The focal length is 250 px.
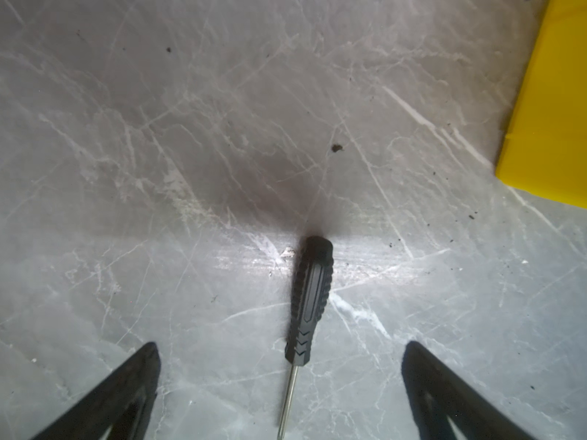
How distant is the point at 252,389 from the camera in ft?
0.56

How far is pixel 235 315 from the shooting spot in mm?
153

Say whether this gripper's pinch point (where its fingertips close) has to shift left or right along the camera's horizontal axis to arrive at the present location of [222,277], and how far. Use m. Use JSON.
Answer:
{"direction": "left", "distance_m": 0.039}

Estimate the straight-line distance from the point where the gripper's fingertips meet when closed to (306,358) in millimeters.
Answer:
61

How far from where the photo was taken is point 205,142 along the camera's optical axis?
0.400ft

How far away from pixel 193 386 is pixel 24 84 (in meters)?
0.19

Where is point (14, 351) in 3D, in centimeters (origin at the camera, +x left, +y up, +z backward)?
(18.2, -8.0, -15.5)

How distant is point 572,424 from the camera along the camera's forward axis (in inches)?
7.45

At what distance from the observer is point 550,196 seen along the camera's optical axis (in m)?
0.10

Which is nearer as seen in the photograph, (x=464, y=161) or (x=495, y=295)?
(x=464, y=161)

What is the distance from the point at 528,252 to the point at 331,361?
0.436ft

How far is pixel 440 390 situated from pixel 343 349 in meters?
0.09

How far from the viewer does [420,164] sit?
128 millimetres

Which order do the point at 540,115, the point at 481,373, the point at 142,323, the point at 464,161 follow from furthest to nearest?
the point at 481,373
the point at 142,323
the point at 464,161
the point at 540,115

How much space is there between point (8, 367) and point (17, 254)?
83 millimetres

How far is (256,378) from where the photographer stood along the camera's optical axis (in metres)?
0.17

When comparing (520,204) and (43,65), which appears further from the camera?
(520,204)

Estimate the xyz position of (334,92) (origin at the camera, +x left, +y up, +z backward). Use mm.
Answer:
(-19, 57, -117)

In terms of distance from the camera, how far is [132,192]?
12.8 cm

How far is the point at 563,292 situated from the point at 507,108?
0.377 feet

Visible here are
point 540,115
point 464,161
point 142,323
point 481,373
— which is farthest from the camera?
point 481,373

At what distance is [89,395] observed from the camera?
0.215ft

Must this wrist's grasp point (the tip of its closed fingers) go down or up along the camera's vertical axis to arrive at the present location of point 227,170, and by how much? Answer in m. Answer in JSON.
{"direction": "up", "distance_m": 0.073}

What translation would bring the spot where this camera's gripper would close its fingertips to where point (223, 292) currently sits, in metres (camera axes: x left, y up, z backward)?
(0.040, 0.008, -0.052)

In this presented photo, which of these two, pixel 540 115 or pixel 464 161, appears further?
pixel 464 161

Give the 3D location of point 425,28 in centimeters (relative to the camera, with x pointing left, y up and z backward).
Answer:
(-5.8, 8.0, -11.1)

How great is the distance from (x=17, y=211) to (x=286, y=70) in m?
0.16
